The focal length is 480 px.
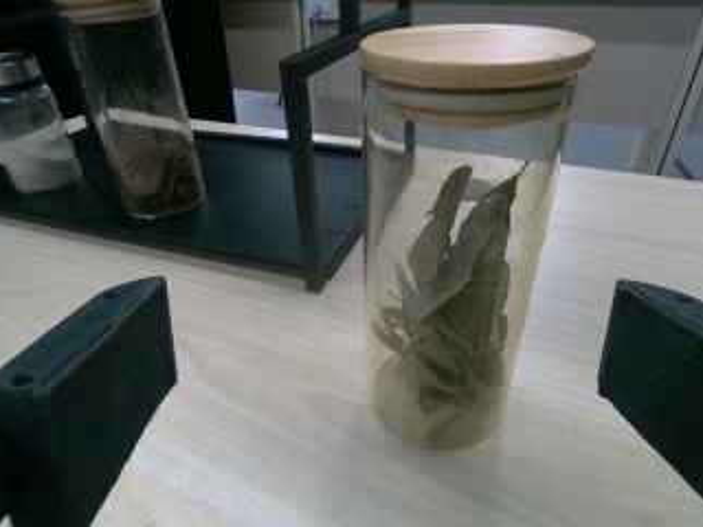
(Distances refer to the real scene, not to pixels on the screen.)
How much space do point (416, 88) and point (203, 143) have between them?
41.9cm

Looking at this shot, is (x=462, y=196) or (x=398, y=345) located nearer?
(x=462, y=196)

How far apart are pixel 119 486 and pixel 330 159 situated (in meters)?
0.335

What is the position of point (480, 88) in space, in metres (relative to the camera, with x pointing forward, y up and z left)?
(0.125, 0.046, -0.033)

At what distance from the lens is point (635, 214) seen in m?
0.377

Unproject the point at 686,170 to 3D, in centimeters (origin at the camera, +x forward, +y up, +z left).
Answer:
(165.6, 32.1, -114.9)

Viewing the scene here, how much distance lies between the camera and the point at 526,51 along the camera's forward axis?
0.130 metres

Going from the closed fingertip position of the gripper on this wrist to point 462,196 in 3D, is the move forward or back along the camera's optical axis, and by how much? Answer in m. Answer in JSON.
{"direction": "forward", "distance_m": 0.031}

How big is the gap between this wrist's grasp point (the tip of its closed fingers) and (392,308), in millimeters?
70

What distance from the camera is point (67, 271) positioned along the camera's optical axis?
1.079ft

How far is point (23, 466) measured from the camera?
5.9 centimetres

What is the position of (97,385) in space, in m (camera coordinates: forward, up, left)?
(0.069, -0.018, 0.037)

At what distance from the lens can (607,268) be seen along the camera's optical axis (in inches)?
12.45

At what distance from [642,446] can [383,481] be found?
0.372 feet

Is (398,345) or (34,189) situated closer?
(398,345)

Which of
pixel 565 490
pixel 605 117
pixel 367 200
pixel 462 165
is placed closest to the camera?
pixel 462 165

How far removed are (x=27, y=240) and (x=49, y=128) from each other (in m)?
0.103

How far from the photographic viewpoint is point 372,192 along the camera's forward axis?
16.4cm

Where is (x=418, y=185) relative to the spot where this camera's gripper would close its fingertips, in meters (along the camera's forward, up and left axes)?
(0.034, 0.030, -0.014)

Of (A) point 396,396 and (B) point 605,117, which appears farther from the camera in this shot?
(B) point 605,117

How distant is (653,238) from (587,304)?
10.6 centimetres

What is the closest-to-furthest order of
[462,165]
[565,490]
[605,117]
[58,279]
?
[462,165] < [565,490] < [58,279] < [605,117]

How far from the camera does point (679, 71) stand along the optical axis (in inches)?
50.80

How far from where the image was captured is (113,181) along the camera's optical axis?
1.422 feet

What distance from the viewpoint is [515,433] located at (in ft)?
0.702

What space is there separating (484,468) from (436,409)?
34 millimetres

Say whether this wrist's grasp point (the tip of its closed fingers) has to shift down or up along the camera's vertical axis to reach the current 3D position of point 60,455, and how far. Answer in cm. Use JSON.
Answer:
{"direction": "down", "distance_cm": 1.8}
